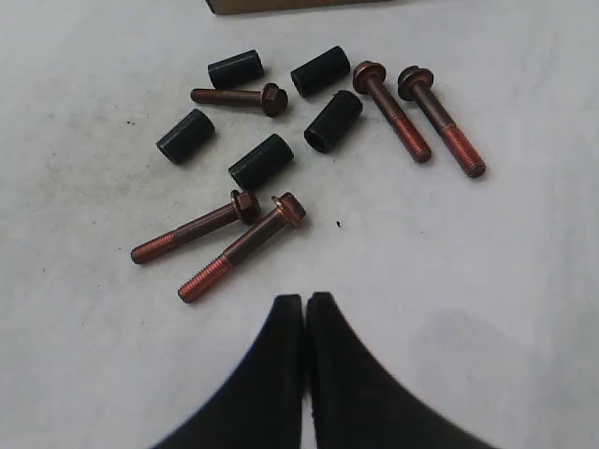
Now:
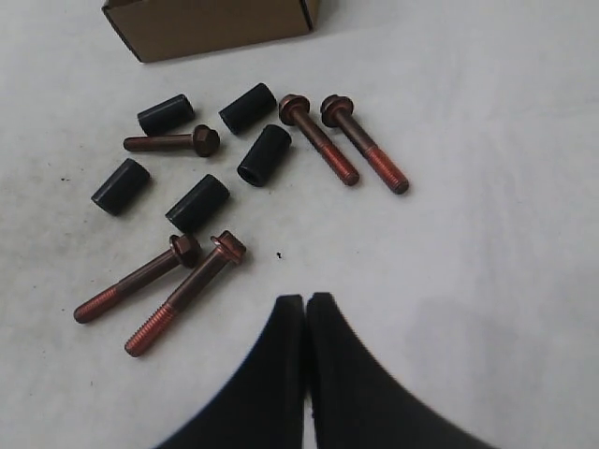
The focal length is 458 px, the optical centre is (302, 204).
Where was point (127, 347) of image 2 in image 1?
[180, 292]
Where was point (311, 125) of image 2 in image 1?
[385, 96]
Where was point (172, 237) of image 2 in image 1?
[234, 191]
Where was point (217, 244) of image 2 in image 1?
[278, 204]
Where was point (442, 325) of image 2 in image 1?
[507, 317]
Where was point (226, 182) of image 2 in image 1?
[290, 144]
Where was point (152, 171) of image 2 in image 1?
[216, 125]
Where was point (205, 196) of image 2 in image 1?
[269, 156]
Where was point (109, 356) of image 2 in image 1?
[162, 299]
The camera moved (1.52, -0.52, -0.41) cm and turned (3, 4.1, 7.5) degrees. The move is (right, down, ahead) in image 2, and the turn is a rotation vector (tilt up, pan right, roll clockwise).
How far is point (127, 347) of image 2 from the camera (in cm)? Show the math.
Same point in image 1: (180, 292)
Lens distortion: small
Corrected for the turn = (180, 292) rotated by (-3, -4.1, -7.5) degrees = (157, 337)
Disparity in x = 157 - 127 = 30 px
Pixels from centre = 157 - 302 = -145 px
Depth = (focal length · move right - pixels from centre · move ahead) / disparity = (458 · 1.52 - (-145) · (-0.41)) / 30 = (696.16 - 59.45) / 30 = 636.71 / 30 = 21.2 cm
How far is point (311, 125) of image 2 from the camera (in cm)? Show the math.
Same point in image 1: (385, 96)
Lens distortion: small
Corrected for the turn = (385, 96) rotated by (-3, -4.1, -7.5) degrees = (338, 114)
Disparity in x = 338 - 311 = 27 px
Pixels from centre = 338 - 302 = 36 px
Depth = (focal length · move right - pixels from centre · move ahead) / disparity = (458 · 1.52 - 36 · (-0.41)) / 27 = (696.16 - (-14.76)) / 27 = 710.92 / 27 = 26.3 cm
